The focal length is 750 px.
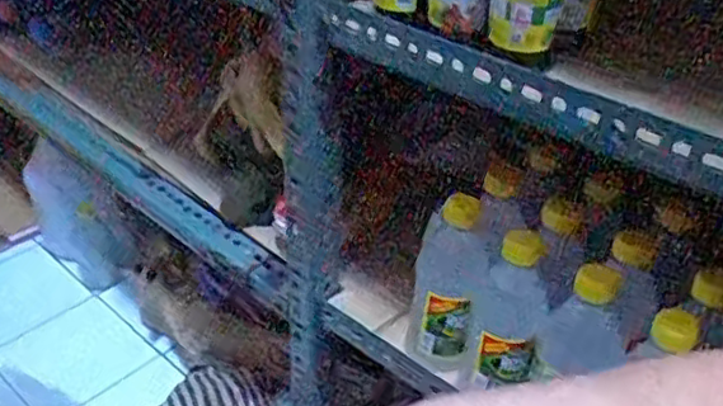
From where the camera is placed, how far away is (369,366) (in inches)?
30.30

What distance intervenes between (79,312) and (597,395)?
3.712ft

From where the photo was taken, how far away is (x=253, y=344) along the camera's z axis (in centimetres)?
116.6

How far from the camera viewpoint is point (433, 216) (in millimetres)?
634

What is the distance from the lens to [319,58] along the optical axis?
2.017ft

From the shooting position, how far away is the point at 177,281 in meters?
1.191

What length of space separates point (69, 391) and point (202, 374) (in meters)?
0.216

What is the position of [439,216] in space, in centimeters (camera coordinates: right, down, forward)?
(6.5, 1.1, 62.9)

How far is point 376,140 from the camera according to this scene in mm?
623

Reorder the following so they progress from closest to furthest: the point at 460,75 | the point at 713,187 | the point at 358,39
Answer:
1. the point at 713,187
2. the point at 460,75
3. the point at 358,39

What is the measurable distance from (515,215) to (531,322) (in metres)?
0.108

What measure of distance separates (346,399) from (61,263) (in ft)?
2.600

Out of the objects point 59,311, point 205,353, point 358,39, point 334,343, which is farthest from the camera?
point 59,311

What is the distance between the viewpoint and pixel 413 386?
0.717 meters

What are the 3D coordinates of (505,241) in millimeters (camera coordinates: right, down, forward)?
(114, 31, 598)

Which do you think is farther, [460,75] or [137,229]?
[137,229]

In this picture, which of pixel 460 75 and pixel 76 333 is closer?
pixel 460 75

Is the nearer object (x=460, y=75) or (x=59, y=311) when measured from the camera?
(x=460, y=75)

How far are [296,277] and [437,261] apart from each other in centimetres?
19.8

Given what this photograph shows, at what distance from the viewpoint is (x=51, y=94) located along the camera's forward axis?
42.64 inches

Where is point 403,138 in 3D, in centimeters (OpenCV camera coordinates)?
(3.3, -5.1, 59.7)

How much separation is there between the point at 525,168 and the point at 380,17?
14.9cm

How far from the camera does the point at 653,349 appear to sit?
21.57 inches
